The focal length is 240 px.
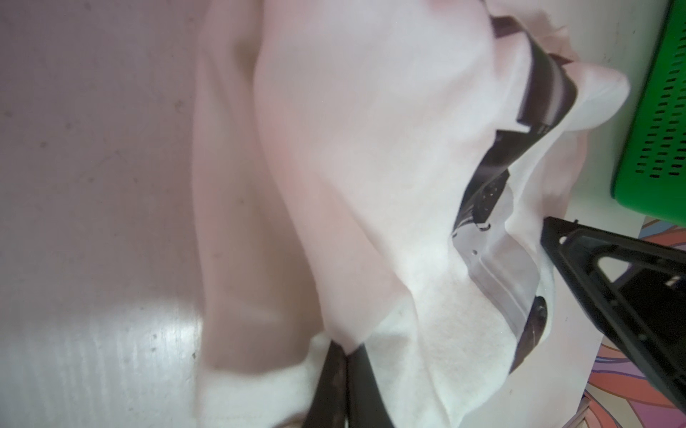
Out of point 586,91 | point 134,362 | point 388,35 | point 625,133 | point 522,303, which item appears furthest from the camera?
point 625,133

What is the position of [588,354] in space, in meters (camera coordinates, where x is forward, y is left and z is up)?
(0.412, -0.419, -0.232)

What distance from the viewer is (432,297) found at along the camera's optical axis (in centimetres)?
13.3

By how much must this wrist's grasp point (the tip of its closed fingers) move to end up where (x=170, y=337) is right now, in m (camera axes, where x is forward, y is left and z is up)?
(0.003, 0.070, 0.003)

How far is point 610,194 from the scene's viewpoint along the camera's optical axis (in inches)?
11.43

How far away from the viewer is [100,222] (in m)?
0.079

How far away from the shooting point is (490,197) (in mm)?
135

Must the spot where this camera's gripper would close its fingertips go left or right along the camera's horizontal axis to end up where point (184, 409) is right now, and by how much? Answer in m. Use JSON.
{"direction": "left", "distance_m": 0.070}

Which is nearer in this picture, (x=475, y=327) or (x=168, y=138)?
(x=168, y=138)

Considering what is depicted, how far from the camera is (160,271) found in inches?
3.56

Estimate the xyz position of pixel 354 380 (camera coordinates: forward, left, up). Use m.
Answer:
(0.069, -0.003, -0.046)

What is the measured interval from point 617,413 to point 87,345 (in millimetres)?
817

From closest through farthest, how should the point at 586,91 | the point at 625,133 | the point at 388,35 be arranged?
the point at 388,35, the point at 586,91, the point at 625,133

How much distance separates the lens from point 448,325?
13.6 cm

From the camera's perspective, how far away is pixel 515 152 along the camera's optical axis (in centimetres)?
11.0

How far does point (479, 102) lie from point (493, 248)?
0.103 meters

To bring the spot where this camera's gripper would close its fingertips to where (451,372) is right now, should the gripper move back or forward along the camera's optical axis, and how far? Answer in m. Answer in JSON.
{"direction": "forward", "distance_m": 0.038}

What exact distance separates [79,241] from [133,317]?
31mm

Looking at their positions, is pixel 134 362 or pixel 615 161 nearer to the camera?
pixel 134 362

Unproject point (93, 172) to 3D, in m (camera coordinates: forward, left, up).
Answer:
(0.076, 0.079, 0.011)

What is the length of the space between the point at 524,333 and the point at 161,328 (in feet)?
0.719

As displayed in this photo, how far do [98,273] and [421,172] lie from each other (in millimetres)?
118

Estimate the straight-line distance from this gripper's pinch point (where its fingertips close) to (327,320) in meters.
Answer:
0.019

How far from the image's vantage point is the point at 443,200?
10.2 cm

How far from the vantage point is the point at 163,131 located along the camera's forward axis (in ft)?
0.268

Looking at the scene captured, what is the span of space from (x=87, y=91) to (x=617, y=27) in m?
0.367

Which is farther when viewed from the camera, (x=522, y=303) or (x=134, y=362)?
(x=522, y=303)
